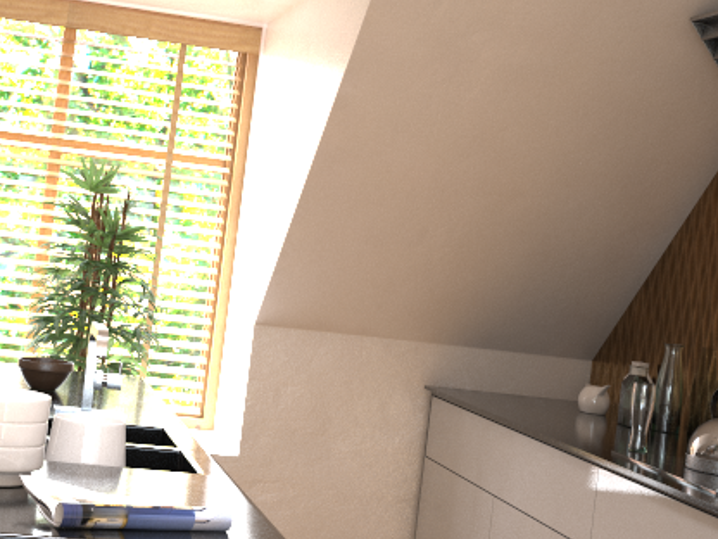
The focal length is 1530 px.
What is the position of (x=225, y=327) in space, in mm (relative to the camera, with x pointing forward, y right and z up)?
(5911, -518, -222)

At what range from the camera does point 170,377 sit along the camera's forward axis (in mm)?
5940

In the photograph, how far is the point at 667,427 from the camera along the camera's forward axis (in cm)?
481

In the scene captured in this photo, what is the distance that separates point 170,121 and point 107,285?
952mm

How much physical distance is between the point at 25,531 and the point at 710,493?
1.81m

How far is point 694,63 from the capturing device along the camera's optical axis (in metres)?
4.43

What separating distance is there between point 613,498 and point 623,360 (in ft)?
5.05

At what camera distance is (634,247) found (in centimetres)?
511

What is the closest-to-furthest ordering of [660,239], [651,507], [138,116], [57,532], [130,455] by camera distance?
1. [57,532]
2. [130,455]
3. [651,507]
4. [660,239]
5. [138,116]

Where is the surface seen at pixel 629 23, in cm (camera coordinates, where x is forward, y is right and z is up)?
(429, 76, 69)

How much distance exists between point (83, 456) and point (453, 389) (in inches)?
105

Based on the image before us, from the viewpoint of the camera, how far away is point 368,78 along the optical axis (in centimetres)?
440

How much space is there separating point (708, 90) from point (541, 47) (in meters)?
0.55

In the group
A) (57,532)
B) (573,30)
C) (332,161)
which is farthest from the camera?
(332,161)

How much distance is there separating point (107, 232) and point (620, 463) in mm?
2197

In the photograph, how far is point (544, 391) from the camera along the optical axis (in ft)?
18.3

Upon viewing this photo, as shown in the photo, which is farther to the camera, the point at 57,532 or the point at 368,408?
the point at 368,408

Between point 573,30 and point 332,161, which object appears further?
point 332,161

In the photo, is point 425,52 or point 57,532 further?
point 425,52

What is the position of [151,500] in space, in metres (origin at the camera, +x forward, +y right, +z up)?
(2.54, -0.34, -0.38)

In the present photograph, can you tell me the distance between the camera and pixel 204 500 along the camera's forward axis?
8.71 ft

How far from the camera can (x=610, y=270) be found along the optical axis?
17.1ft

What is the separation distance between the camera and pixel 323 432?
5.40 m
